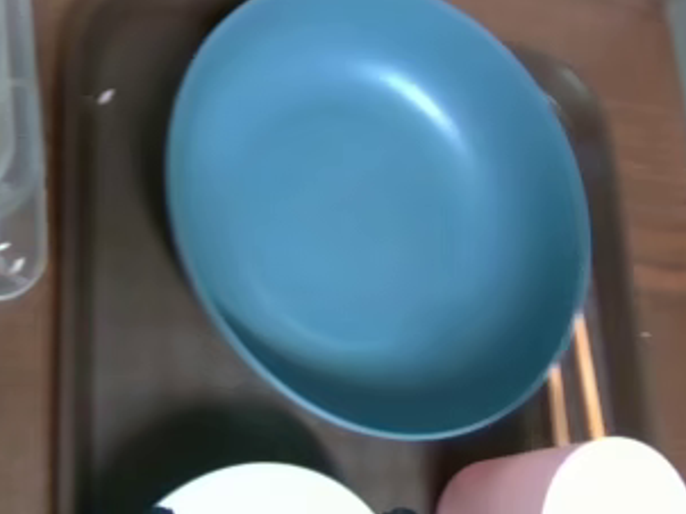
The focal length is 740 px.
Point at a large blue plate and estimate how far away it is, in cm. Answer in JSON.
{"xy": [378, 210], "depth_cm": 35.9}
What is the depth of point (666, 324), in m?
0.427
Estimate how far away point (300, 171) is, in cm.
34.5
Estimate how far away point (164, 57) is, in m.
0.334
